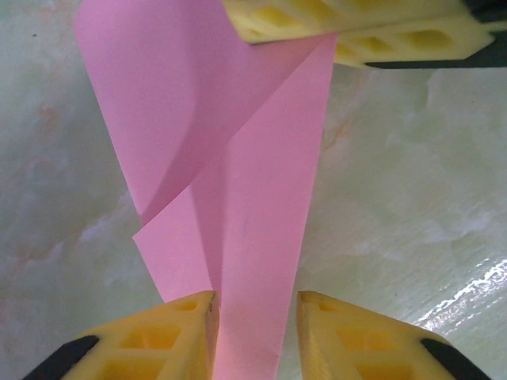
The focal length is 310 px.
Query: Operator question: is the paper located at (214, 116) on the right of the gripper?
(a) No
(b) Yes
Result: (a)
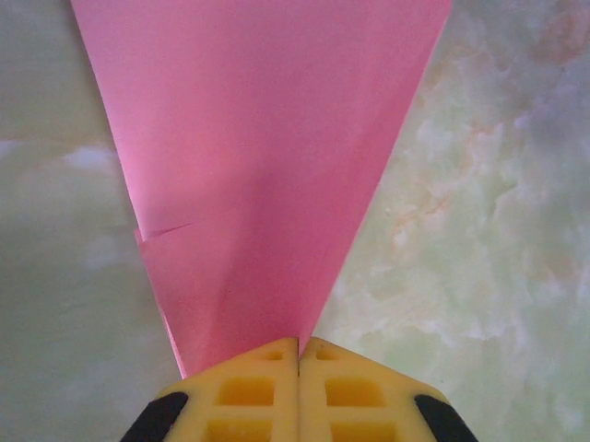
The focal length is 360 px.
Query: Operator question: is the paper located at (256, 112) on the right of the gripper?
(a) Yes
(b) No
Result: (b)
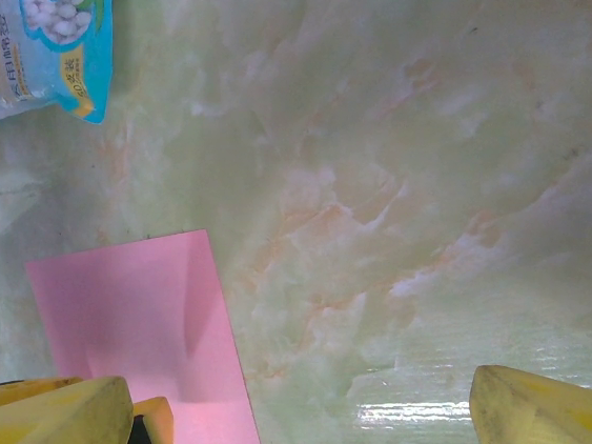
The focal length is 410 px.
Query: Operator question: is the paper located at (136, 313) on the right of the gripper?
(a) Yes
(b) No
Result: (b)
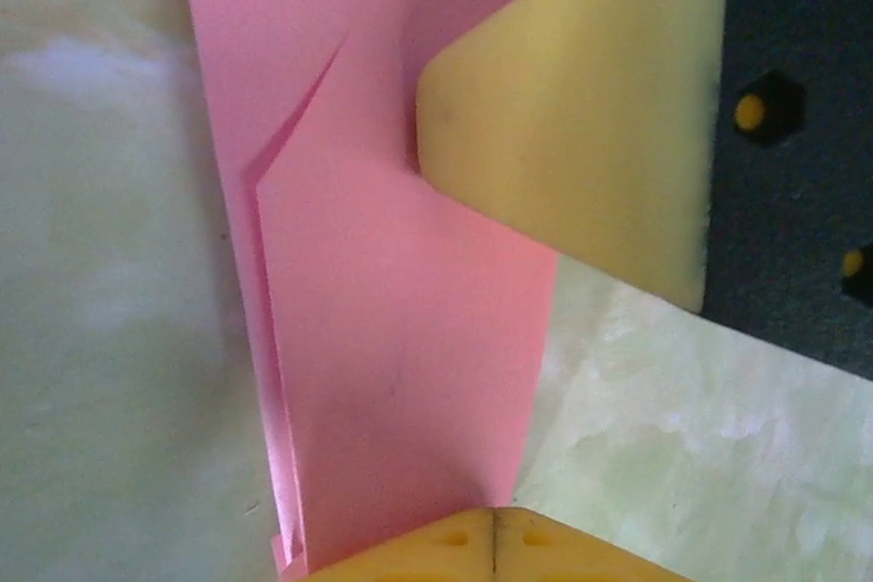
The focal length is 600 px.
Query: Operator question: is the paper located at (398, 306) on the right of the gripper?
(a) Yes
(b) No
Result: (b)
